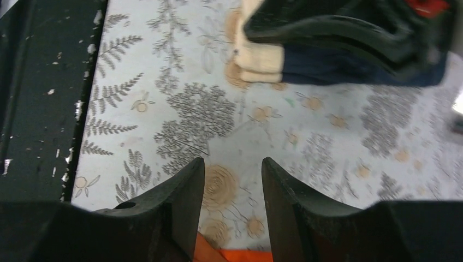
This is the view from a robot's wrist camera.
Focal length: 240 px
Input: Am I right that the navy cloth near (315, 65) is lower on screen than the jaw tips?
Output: No.
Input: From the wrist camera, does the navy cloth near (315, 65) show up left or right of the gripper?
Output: Right!
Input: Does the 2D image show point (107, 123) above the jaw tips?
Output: Yes.
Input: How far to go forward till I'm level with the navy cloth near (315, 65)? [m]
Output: 0.102 m from the fingertips.
